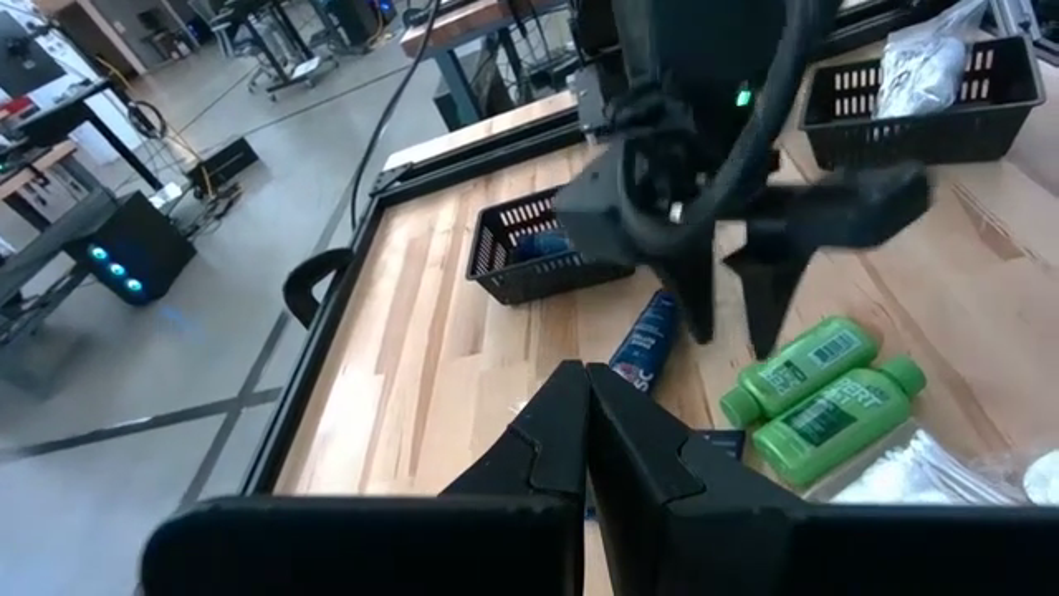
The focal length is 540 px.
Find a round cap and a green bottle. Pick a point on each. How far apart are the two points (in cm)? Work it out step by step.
Round cap: pixel (899, 366), depth ≈ 30.9 cm
Green bottle: pixel (857, 408), depth ≈ 29.7 cm
Gap across the image ≈ 3.8 cm
Depth gap = 30.9 − 29.7 = 1.2 cm
Total distance = √(gap across the image² + depth gap²) = √(3.8² + 1.2²) = 4.0 cm
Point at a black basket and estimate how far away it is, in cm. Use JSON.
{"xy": [962, 134], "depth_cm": 40.8}
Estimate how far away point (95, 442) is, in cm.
227.0
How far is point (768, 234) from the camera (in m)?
0.234
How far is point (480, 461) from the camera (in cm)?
6.7
